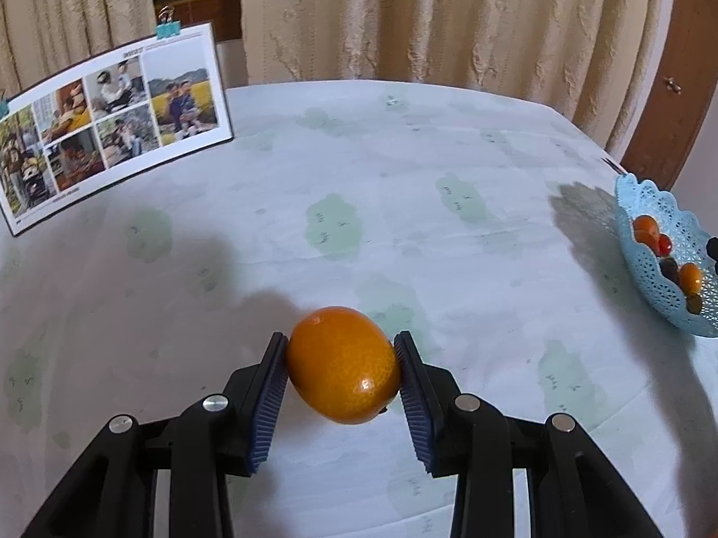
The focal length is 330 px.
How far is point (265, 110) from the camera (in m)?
0.385
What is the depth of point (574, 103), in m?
0.692
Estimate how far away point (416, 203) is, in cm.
27.4
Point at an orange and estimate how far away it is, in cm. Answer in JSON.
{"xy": [340, 358], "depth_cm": 9.9}
